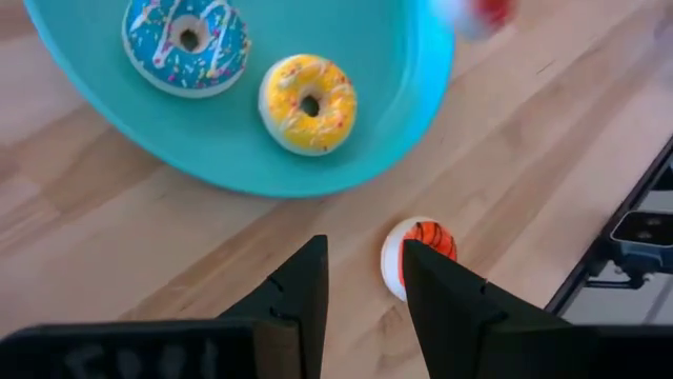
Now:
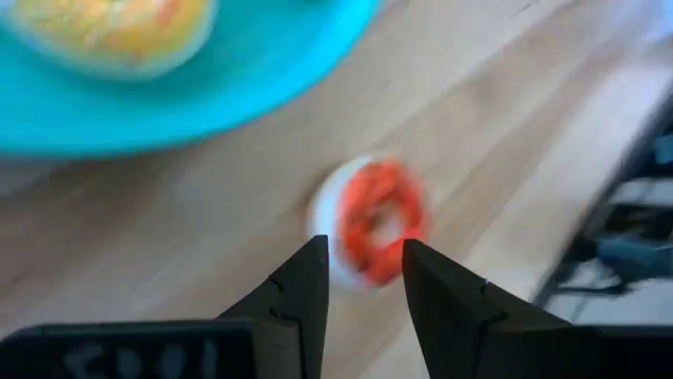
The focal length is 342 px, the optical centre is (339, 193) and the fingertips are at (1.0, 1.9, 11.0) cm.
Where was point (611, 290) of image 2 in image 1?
[630, 282]
